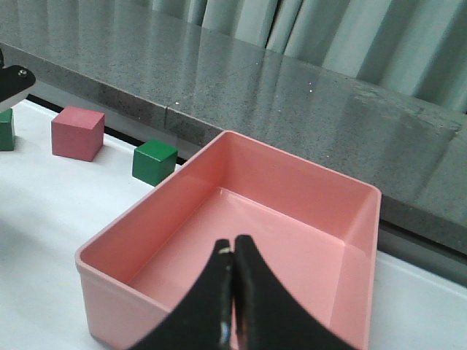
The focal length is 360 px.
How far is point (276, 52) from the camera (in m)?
1.108
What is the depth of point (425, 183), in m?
0.569
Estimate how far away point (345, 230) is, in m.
0.532
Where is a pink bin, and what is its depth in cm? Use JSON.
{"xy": [310, 216], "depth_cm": 54.4}
